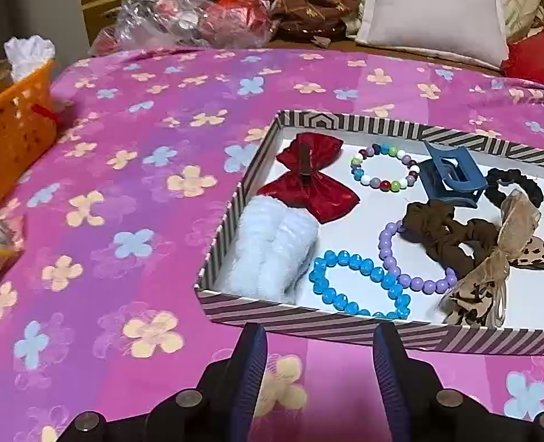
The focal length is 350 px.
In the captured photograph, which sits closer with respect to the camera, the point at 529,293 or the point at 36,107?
the point at 529,293

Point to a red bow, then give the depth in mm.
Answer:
(310, 185), 288 mm

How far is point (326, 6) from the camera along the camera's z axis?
0.730m

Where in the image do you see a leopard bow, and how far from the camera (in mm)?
[491,271], 186 mm

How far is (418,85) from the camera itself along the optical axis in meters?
0.470

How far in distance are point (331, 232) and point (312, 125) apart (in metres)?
0.135

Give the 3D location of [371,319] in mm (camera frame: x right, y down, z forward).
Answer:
(51, 51, 172)

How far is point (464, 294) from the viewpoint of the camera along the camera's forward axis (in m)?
0.182

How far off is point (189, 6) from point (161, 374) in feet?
2.878

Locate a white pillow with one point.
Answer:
[435, 9]

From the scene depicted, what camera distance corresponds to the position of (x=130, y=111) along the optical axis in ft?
1.530

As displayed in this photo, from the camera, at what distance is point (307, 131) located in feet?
1.159

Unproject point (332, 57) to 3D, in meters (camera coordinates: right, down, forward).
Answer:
(0.100, -0.297, 0.579)

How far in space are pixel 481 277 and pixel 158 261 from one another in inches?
9.08

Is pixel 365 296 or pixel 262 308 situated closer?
pixel 262 308

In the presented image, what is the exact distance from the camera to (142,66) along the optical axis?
62.5cm

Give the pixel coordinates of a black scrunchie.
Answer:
[515,188]

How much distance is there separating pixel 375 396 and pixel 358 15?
0.874 meters

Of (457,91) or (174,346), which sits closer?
(174,346)

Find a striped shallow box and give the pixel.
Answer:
(230, 224)

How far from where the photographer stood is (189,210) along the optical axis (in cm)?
30.2

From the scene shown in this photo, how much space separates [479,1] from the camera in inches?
26.80

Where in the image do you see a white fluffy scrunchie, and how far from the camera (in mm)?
(270, 252), 200 mm
